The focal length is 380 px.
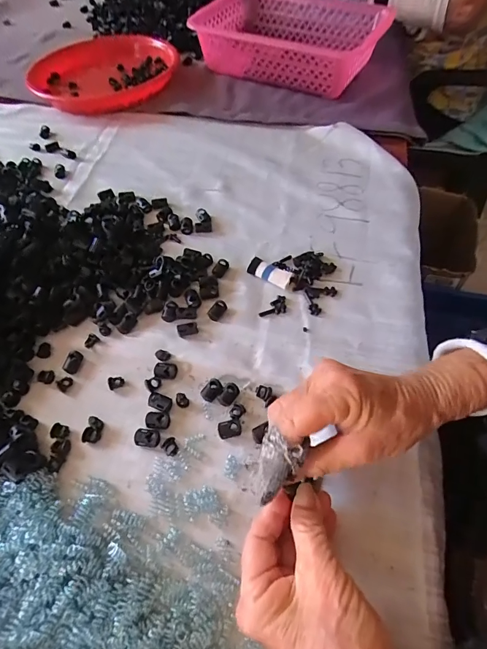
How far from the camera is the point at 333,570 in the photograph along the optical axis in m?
0.215

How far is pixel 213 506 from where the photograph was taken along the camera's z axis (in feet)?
0.939

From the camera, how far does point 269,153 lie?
52.1cm

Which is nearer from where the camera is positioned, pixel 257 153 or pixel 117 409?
pixel 117 409

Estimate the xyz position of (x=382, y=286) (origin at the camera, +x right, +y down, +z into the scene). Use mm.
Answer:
(143, -40, 395)

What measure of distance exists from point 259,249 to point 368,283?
0.409ft

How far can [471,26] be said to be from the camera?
1.655 feet

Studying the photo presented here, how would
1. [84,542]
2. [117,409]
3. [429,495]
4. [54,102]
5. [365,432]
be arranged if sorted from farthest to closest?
[54,102] → [117,409] → [429,495] → [84,542] → [365,432]

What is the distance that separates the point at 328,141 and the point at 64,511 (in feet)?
1.690

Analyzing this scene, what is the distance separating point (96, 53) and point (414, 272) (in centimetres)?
65.2

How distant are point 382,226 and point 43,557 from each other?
1.435 ft

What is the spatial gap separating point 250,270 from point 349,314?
0.372ft

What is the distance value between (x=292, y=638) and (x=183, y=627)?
0.081 meters

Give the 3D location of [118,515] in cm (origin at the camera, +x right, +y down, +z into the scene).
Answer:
(-9.3, 14.1, 28.2)

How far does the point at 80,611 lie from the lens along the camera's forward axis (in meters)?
0.241

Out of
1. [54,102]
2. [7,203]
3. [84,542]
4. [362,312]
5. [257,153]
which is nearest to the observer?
[84,542]

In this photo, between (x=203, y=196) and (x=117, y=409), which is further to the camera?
(x=203, y=196)

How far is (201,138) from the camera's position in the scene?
550 millimetres

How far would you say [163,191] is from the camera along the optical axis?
1.611ft

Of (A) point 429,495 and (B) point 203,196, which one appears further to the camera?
(B) point 203,196

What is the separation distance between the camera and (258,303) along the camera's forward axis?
391mm

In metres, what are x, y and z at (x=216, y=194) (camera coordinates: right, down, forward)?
(-0.034, -0.167, 0.490)

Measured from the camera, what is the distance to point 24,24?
800mm
